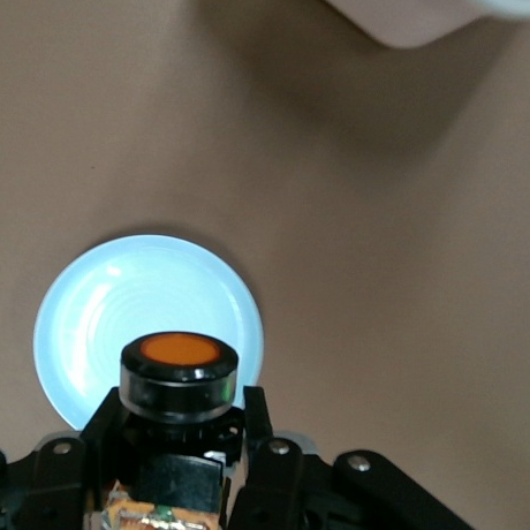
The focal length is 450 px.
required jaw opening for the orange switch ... 3.4 centimeters.
